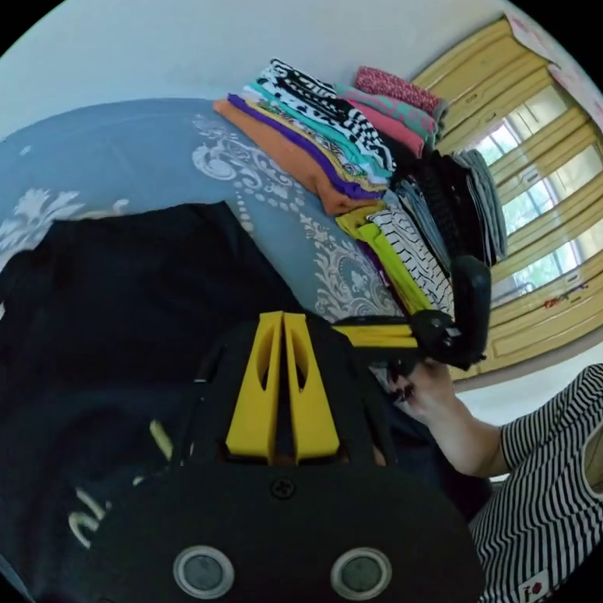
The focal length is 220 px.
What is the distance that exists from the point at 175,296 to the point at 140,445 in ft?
0.71

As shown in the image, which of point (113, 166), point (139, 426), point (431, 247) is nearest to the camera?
point (139, 426)

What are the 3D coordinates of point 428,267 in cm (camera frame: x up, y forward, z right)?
(13.2, 72.8, 46.5)

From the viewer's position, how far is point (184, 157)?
42.2cm

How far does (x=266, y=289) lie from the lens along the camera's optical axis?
38.6 centimetres

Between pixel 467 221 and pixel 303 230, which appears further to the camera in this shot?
pixel 467 221

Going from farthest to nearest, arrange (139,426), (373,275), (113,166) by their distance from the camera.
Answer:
(373,275)
(113,166)
(139,426)

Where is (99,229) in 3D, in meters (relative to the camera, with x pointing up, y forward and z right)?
(0.121, 0.240, -0.310)

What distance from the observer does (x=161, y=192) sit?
351 mm

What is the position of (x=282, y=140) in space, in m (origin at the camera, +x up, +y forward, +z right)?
(0.494, 0.570, -0.050)

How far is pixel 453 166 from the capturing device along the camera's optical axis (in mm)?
810

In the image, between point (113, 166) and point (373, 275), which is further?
point (373, 275)

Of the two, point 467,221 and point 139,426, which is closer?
point 139,426

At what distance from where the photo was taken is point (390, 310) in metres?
0.63

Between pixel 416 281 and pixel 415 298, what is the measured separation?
58mm

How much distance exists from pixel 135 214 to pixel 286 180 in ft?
1.47

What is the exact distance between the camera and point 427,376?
0.33 metres

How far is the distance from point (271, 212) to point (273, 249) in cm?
11.4

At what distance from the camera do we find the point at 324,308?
1.539 feet

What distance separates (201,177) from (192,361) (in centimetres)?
40.5

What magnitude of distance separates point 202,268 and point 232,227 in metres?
0.11

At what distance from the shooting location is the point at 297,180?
2.059 ft

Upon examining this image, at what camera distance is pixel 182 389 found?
0.824ft
